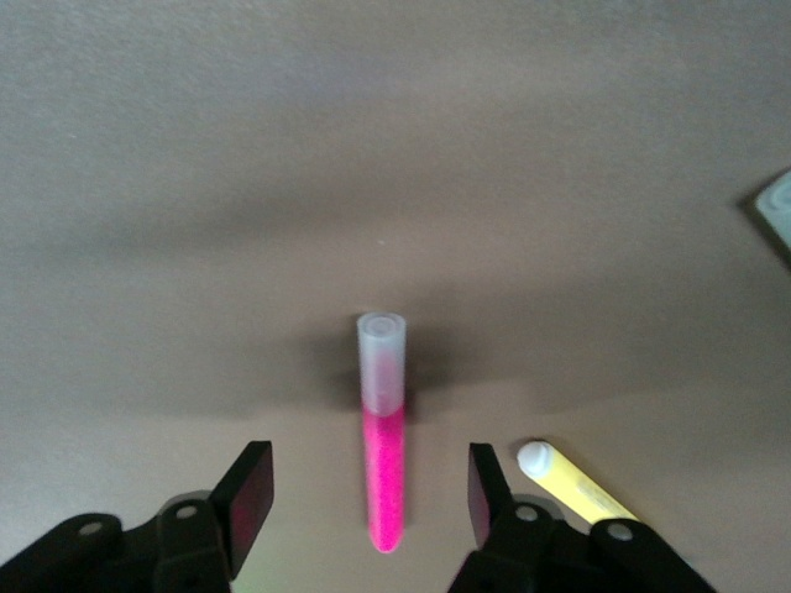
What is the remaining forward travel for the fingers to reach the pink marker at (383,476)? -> The approach depth from the fingertips to the pink marker at (383,476) is about 1.1 inches.
